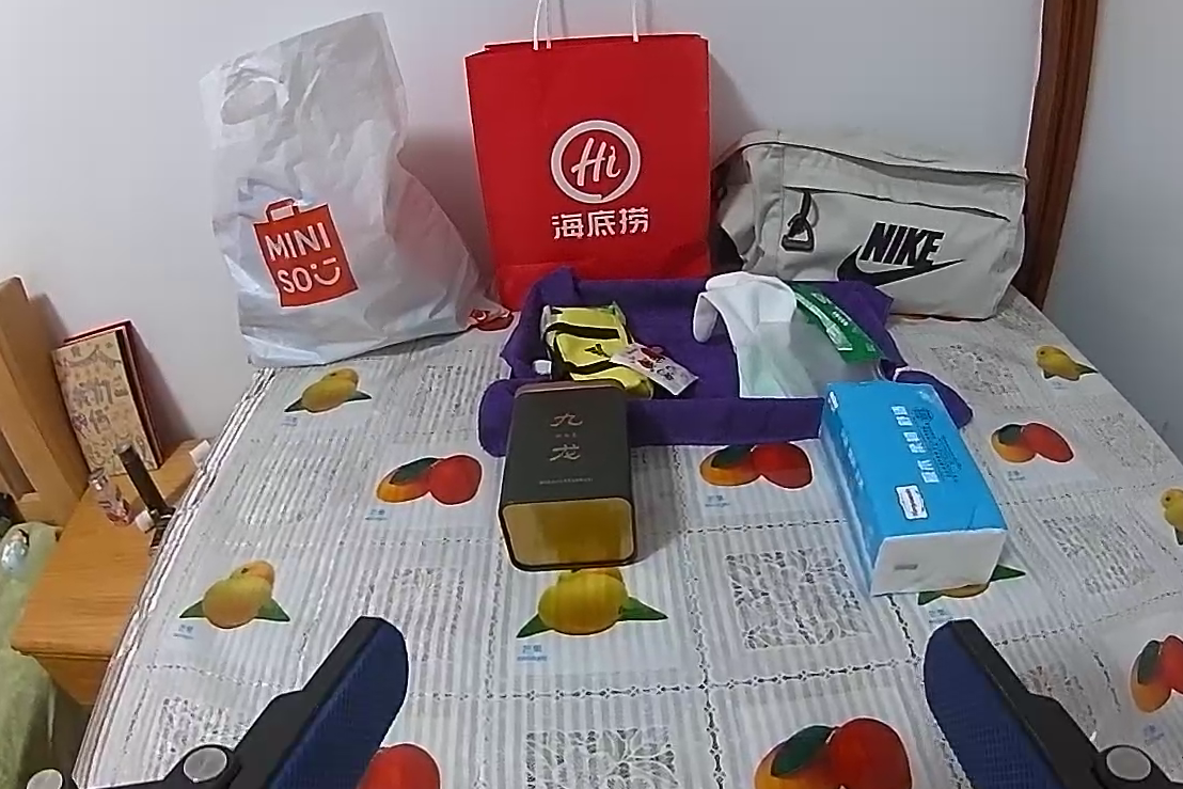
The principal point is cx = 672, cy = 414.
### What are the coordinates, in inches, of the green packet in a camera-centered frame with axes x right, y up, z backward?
(5.7, 3.9, -21.6)

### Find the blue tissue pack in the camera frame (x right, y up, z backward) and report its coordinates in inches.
(6.0, -1.2, -15.0)

